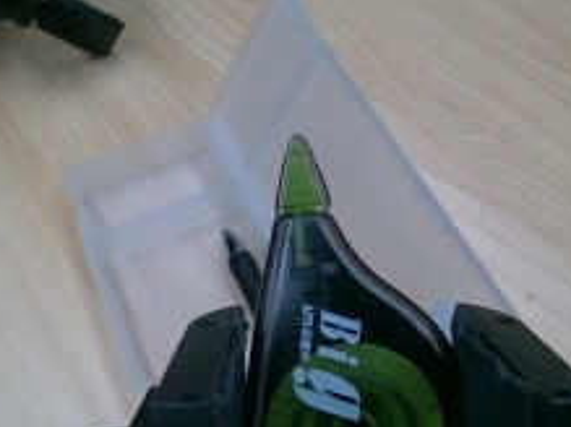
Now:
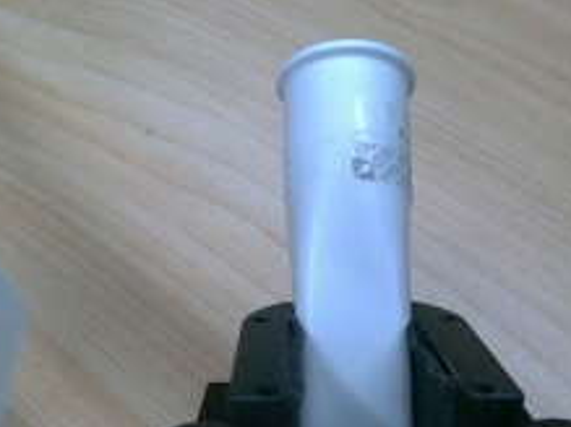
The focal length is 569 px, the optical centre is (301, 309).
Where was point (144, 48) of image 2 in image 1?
[527, 222]
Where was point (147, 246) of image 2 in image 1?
hidden
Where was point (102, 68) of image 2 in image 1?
[492, 233]
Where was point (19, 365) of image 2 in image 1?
out of view
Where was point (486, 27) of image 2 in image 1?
out of view
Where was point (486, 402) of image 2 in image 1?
on the gripper
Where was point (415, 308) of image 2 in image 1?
on the gripper
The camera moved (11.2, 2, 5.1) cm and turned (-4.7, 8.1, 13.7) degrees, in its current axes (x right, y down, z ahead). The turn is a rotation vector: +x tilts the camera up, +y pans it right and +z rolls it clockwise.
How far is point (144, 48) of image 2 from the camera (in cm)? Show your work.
In image 1: (527, 222)
Lens distortion: small
Without the rotation = (527, 222) rotated by (4.7, -8.1, -13.7) degrees = (411, 138)
Disparity in x = 411 - 144 = 267 px
Pixels from centre = 411 - 301 = 110 px
Depth = (focal length * move right - pixels from centre * move ahead) / disparity = (569 * 11.2 - 110 * 5.1) / 267 = (6372.8 - 561) / 267 = 5811.8 / 267 = 21.8 cm
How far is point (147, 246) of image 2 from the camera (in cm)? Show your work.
In image 1: hidden, so can't triangulate
Depth by eye ~ 18.6 cm
